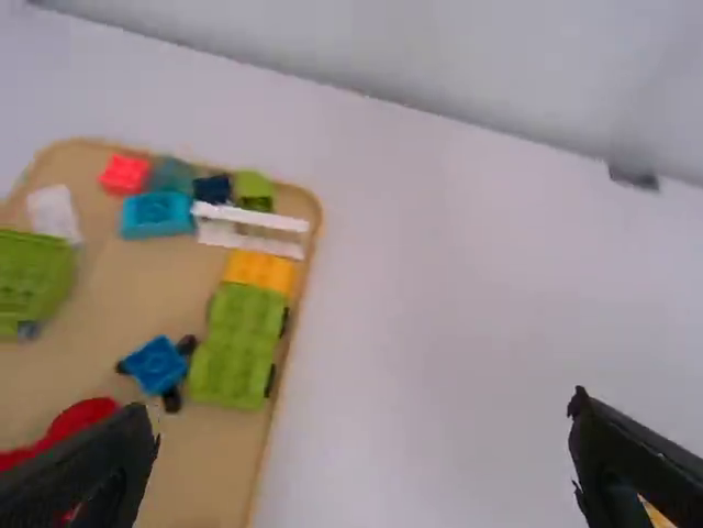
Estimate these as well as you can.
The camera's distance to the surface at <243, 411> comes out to 328 mm.
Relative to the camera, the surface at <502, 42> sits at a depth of 456 mm.
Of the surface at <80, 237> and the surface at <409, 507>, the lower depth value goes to the surface at <409, 507>.
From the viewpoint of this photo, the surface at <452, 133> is 511 mm away.
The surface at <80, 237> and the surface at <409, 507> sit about 352 mm from each other.
